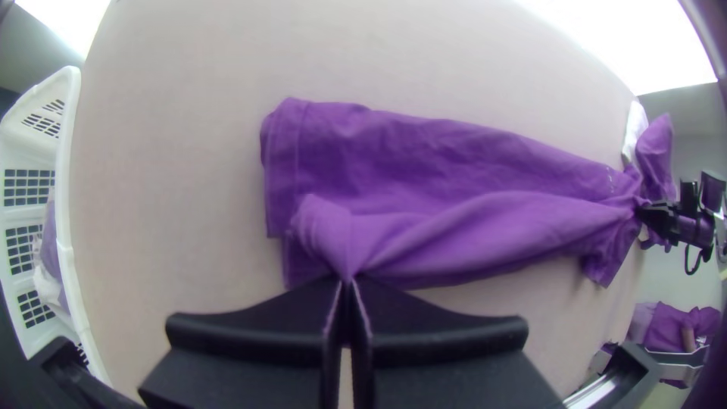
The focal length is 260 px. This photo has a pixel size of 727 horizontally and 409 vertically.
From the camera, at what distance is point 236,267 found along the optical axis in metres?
0.20

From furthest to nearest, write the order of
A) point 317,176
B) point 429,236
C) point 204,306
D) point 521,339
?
point 204,306, point 317,176, point 429,236, point 521,339

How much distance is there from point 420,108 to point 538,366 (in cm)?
41.6

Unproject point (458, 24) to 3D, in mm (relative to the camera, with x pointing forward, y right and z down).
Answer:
(222, 129, -210)

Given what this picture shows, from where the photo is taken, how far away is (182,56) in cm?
18.5

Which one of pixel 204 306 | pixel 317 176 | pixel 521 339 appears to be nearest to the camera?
pixel 521 339

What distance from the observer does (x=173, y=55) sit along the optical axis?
0.18 metres

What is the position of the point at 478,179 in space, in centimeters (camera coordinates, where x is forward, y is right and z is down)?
(20.2, 11.3, -2.6)

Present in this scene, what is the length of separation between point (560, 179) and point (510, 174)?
8.2 cm

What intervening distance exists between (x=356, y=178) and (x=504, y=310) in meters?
0.24

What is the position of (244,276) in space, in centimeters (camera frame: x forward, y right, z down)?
(20.5, -8.5, 5.6)

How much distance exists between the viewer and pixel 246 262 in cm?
20.5

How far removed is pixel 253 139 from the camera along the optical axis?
7.90 inches

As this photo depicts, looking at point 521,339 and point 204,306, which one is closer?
point 521,339

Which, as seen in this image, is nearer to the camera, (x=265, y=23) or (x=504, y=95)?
(x=265, y=23)

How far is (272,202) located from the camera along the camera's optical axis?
0.16 m

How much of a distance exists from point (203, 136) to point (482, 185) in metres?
0.24

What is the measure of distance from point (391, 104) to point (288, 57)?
10.1 cm

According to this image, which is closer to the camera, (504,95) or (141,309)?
(141,309)

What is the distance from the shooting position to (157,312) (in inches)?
7.60

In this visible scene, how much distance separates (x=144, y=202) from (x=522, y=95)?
0.42 m

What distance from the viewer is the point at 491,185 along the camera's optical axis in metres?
0.20

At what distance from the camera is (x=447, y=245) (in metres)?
0.15
